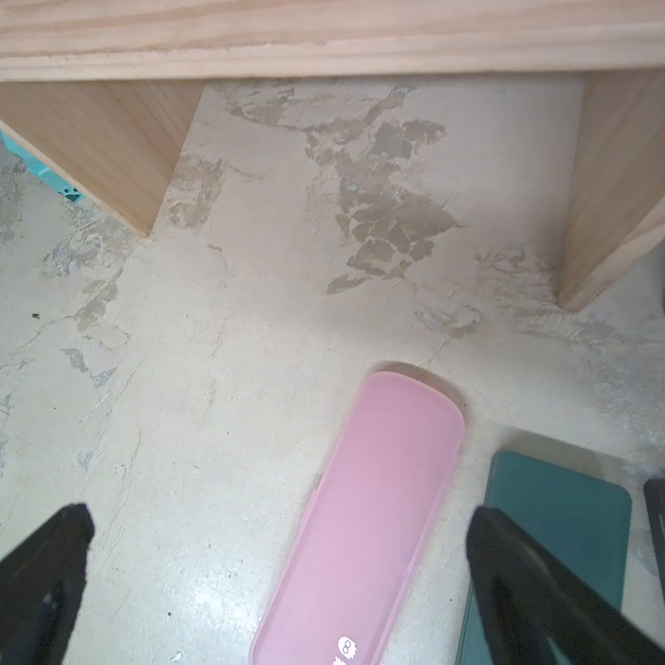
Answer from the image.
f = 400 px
Q: Does a rightward nudge carry the dark green case at (571,508) away from the centre or toward the centre of the image?
A: away from the centre
Q: If a printed copy of the photo were rotated by 180 degrees once, where would the dark green case at (571,508) be, left or right?
A: left
